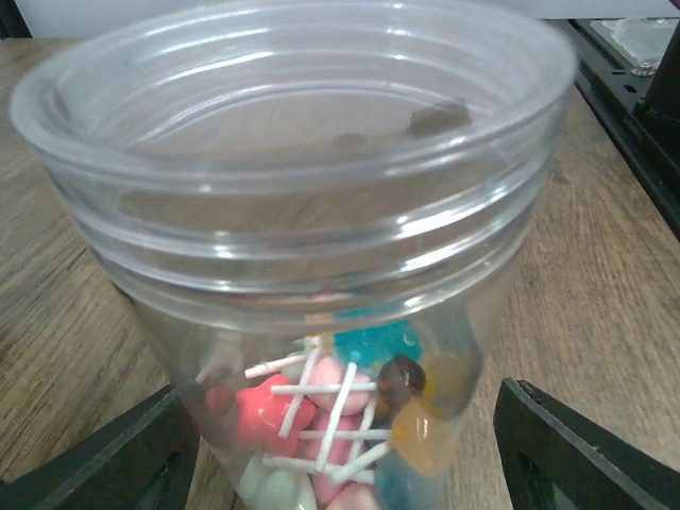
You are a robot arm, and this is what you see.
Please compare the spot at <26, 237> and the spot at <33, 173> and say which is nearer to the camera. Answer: The nearer one is the spot at <26, 237>.
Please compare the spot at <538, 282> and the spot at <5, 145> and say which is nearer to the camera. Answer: The nearer one is the spot at <538, 282>.
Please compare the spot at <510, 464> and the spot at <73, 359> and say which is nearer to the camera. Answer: The nearer one is the spot at <510, 464>.
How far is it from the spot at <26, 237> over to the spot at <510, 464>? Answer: Straight line: 0.262 m.
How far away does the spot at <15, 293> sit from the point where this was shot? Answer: 0.197 m from the camera.
